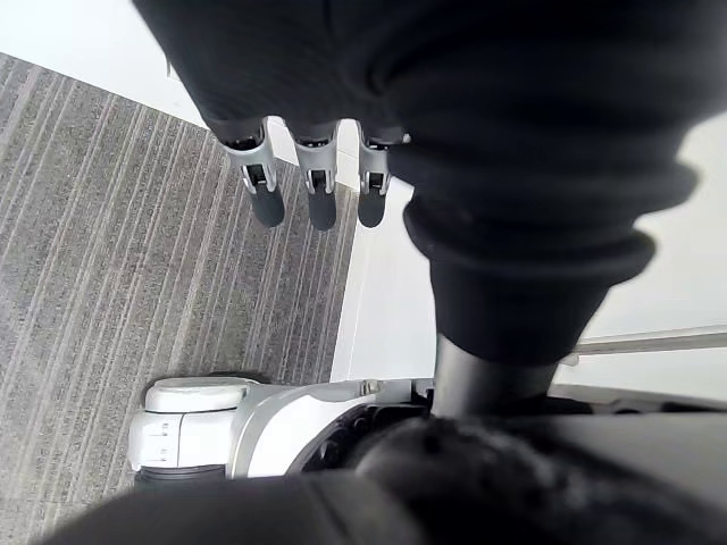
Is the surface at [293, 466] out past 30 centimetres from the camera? No.
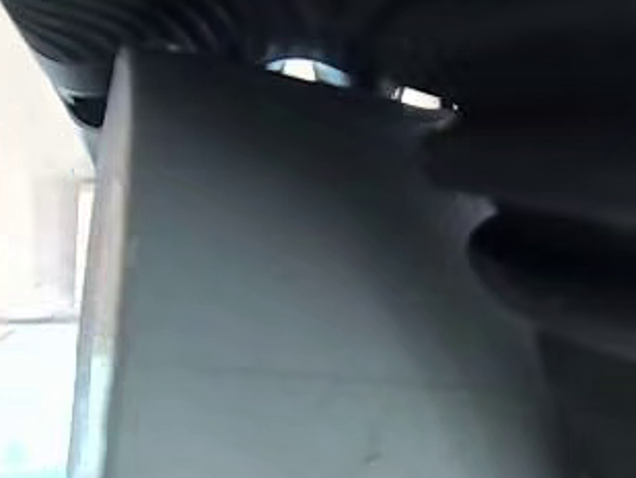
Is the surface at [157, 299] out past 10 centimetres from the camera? No.
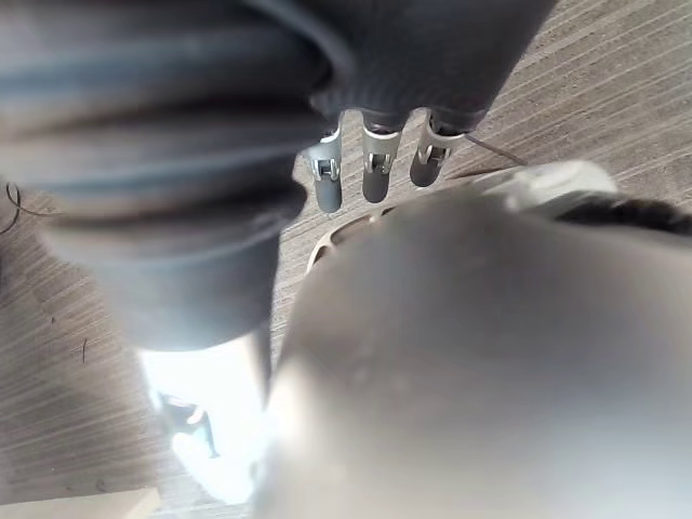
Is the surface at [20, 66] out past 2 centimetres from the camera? Yes.
